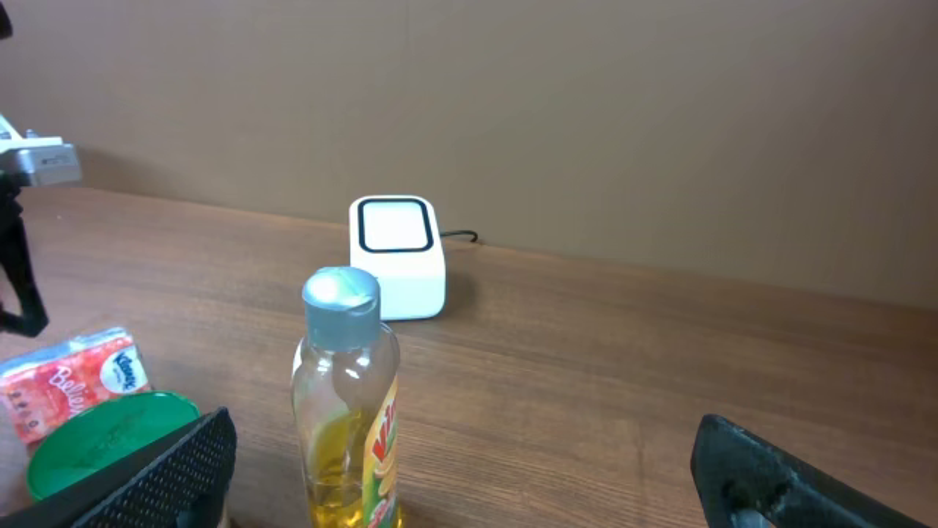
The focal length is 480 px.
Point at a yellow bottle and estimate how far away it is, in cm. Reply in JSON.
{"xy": [349, 354], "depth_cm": 19.6}
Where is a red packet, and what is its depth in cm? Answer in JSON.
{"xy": [79, 373], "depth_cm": 28.5}
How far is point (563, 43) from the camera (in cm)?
52.5
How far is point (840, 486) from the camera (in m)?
0.065
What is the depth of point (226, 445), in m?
0.092
